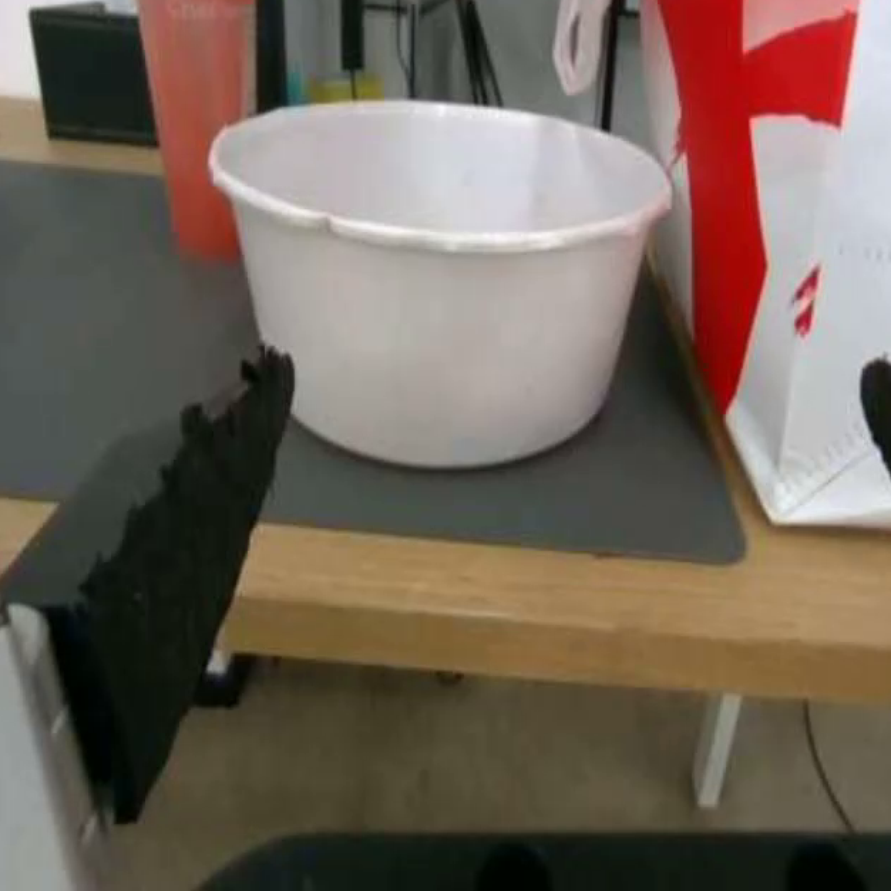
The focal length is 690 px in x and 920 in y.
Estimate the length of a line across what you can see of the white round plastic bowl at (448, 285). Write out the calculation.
Physical size ≈ 17.7 cm
Opposite edges: (246, 272), (629, 298)
Size in pixels = √((629 − 246)² + (298 − 272)²) = 384 px
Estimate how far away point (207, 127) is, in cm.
46.3
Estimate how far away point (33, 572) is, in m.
0.072
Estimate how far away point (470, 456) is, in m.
0.318
